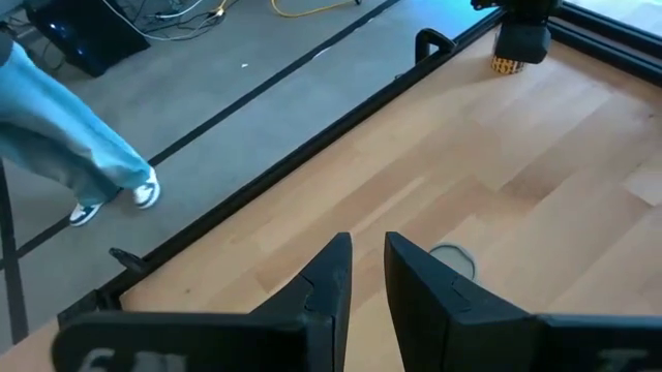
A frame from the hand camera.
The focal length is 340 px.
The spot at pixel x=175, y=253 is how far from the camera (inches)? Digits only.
20.7

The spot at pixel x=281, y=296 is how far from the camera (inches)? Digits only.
2.5

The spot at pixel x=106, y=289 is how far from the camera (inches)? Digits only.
19.7

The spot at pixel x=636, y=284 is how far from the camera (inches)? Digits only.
15.2

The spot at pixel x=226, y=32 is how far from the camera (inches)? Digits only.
93.7

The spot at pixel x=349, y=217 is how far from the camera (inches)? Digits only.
19.8

